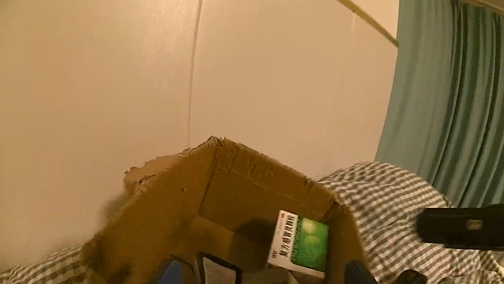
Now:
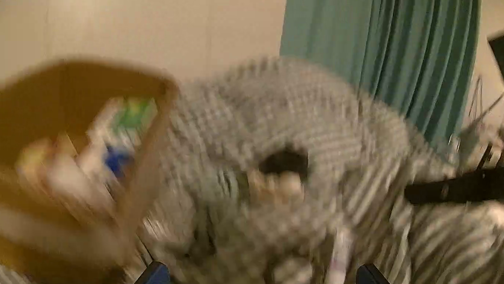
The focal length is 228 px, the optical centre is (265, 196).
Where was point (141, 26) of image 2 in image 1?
[288, 113]
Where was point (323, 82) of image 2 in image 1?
[429, 199]
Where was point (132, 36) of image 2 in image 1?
[279, 122]
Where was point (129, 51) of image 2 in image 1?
[273, 137]
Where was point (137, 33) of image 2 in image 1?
[284, 120]
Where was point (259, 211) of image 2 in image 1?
out of view
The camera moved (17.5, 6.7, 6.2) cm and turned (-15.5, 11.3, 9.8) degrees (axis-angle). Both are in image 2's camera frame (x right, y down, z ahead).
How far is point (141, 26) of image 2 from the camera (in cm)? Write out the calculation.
Same point in image 1: (288, 113)
Lens distortion: too large to triangulate
Depth ≈ 30.4 cm
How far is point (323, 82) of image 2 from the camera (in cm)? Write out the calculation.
Same point in image 1: (429, 199)
Lens distortion: too large to triangulate
Depth ≈ 46.4 cm
